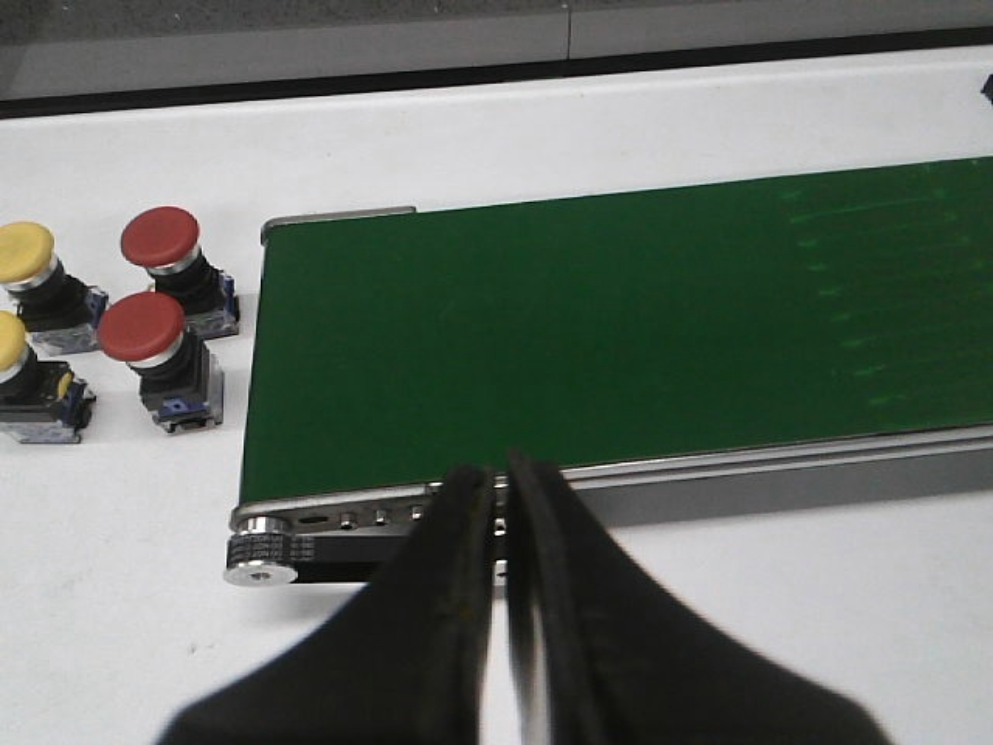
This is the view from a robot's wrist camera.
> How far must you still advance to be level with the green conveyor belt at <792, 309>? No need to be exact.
23 cm
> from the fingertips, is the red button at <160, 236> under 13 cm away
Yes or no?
No
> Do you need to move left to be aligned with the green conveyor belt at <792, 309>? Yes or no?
No
